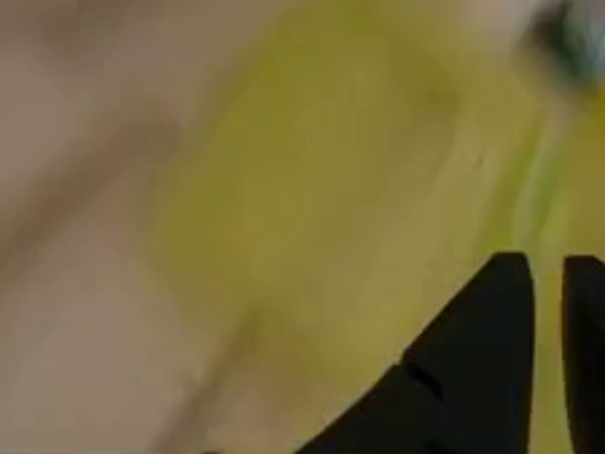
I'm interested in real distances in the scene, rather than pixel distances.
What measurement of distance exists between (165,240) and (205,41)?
0.10 m

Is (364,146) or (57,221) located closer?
(57,221)

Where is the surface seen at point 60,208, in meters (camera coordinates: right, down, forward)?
(-0.079, -0.007, 0.311)

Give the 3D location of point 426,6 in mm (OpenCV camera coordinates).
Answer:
(69, -123, 475)

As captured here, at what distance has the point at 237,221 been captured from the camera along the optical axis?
35.0 centimetres

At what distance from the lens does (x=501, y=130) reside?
46.8 centimetres

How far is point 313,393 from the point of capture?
33.9cm

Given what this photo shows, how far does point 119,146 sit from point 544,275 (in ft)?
0.74

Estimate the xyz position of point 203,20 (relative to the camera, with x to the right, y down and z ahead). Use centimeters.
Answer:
(-4.1, -8.8, 37.8)

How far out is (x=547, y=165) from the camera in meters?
0.48

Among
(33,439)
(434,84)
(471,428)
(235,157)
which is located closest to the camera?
(471,428)

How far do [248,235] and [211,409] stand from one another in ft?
0.23

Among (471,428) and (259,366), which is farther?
(259,366)

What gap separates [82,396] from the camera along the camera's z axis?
0.29 meters

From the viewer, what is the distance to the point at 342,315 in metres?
0.36

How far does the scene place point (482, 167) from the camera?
0.45 meters

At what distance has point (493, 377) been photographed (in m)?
0.07

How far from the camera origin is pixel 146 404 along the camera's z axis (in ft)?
1.00

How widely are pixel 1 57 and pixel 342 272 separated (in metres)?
0.15

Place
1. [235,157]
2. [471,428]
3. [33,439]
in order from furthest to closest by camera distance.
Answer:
[235,157] → [33,439] → [471,428]

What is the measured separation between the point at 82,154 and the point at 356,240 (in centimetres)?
12.0

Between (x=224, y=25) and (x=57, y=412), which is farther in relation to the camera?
(x=224, y=25)

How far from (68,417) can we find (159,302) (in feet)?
0.16
